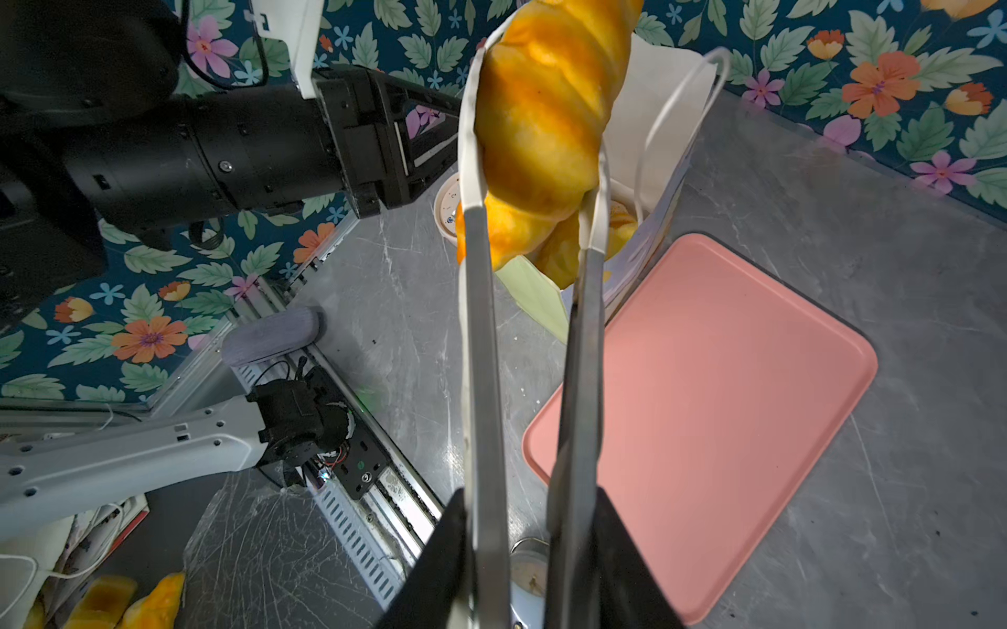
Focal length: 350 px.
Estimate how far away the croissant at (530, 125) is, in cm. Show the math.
Physical size ≈ 4.6 cm
Edge pixels: (476, 112), (600, 143)
Apparent size = √((600 - 476)² + (143 - 112)²) = 128 px
Distance = focal length · physical size / apparent size = 350 · 4.6 / 128 = 12.6 cm
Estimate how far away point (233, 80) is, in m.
0.47
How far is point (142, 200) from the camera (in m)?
0.17
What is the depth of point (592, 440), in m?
0.08
